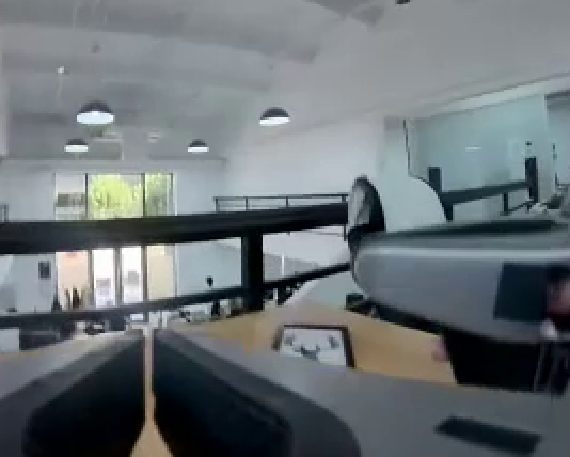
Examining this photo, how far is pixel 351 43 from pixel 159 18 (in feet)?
10.455

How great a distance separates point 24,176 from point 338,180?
5414mm

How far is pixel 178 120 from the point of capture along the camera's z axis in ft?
18.199

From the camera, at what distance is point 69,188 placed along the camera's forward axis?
4434mm

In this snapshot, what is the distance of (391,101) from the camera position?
5.091 metres

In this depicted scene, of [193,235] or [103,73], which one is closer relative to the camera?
[193,235]

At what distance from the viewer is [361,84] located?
5.233 m

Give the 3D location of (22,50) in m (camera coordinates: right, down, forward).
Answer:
(-3.640, -2.617, 3.121)

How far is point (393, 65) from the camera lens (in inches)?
194.72

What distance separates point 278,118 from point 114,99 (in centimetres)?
286.3

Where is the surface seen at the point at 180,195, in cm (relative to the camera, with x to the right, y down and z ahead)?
(-182.6, -57.0, 557.9)

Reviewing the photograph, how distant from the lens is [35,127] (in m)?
4.145

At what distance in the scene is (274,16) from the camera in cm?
425.3

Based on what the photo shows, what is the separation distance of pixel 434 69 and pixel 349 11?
153.8 centimetres

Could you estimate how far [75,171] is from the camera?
448.4 centimetres

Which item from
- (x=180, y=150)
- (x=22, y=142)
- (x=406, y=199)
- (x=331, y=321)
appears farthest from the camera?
(x=180, y=150)

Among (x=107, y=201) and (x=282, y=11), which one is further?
(x=107, y=201)

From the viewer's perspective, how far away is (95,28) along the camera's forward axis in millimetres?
3200

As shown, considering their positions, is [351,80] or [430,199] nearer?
[430,199]

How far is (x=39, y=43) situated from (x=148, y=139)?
253.4 cm

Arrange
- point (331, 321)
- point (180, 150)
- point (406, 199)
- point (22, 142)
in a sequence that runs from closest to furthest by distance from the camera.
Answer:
point (331, 321)
point (406, 199)
point (22, 142)
point (180, 150)

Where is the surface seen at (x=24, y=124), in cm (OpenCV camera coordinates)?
(-429.7, -170.6, 401.3)

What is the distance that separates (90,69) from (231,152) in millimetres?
3042
